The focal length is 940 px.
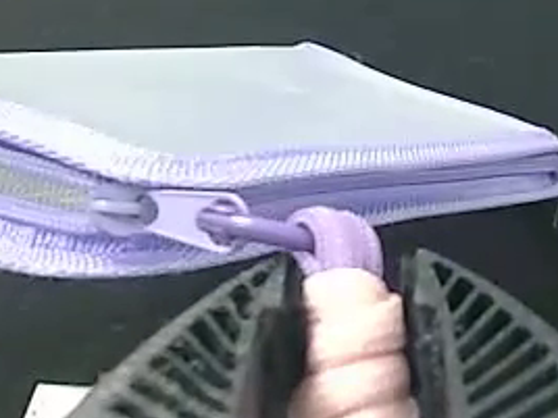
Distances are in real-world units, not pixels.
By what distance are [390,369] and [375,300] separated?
0.01m

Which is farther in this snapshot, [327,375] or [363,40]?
[363,40]

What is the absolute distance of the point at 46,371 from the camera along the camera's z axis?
1.010 ft

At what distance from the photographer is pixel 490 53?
407 millimetres

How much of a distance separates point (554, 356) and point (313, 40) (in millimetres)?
338

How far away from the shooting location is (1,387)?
30.6 centimetres

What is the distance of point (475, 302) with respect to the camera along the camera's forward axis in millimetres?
120

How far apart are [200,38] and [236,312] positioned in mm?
326

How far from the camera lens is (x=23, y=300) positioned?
33.0 centimetres

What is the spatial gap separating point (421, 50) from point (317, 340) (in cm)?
30.1

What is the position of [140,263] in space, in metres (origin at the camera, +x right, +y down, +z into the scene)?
(-0.024, 0.009, 0.176)

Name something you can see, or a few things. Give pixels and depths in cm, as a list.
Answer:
- zip slider (188, 223): 17.0 cm

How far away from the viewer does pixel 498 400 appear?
0.330 feet

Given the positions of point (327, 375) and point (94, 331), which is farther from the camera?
point (94, 331)

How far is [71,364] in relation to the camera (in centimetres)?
30.9

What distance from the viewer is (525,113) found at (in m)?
0.37

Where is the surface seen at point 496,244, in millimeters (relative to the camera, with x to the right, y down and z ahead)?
(75, 13, 322)
